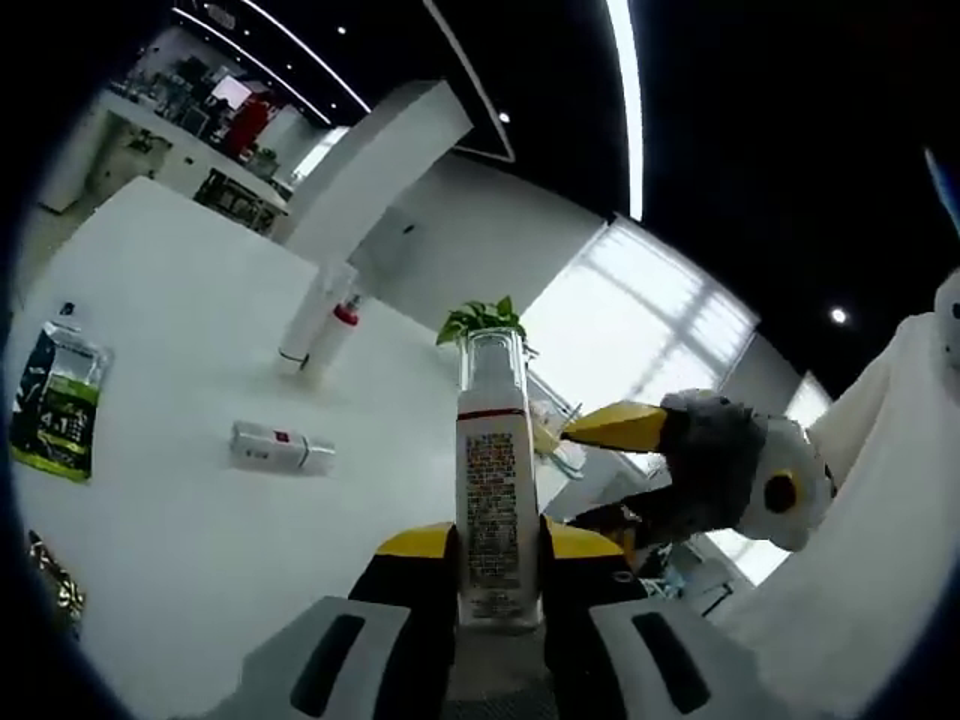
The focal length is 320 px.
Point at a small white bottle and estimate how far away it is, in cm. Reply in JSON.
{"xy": [498, 518], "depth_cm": 9.8}
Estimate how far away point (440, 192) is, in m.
3.187
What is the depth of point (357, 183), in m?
2.161
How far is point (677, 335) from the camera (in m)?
2.395
